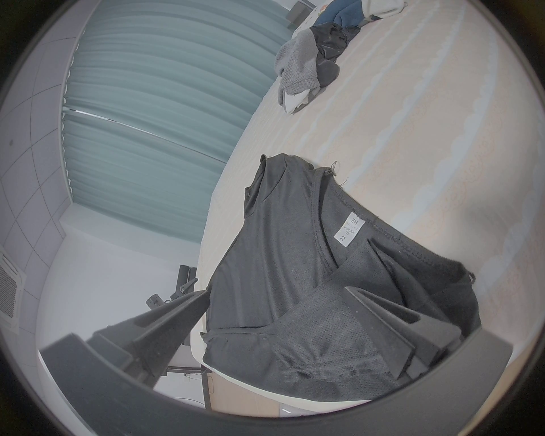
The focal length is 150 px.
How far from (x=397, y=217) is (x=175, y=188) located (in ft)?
7.255

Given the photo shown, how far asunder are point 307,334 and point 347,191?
0.155 meters

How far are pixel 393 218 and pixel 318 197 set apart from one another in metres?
0.088

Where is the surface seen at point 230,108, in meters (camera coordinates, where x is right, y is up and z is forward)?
(-0.409, 1.068, 1.200)

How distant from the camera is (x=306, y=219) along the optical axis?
18.7 centimetres

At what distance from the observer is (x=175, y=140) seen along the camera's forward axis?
131.7 cm

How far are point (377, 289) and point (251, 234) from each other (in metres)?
0.258

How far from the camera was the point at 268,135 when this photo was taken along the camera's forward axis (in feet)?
1.527

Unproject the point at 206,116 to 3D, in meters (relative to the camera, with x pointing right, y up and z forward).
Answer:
(-0.651, 1.016, 1.211)

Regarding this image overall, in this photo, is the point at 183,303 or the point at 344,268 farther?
the point at 344,268

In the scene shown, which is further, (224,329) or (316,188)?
(224,329)

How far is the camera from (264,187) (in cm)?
32.3

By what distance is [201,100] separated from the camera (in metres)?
1.091

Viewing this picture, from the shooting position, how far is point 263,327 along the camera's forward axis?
0.605ft

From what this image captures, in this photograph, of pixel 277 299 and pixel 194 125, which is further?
pixel 194 125

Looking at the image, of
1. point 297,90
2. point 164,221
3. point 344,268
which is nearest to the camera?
point 344,268

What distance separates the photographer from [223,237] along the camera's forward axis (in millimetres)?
547

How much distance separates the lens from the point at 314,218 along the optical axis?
174 millimetres

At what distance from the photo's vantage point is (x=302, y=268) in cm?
17.0

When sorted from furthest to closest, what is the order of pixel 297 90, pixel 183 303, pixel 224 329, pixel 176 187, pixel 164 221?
pixel 164 221, pixel 176 187, pixel 224 329, pixel 297 90, pixel 183 303

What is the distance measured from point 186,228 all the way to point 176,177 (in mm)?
1033

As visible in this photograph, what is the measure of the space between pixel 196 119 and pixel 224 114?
0.969 feet

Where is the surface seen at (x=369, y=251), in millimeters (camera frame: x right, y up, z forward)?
(81, -28, 107)
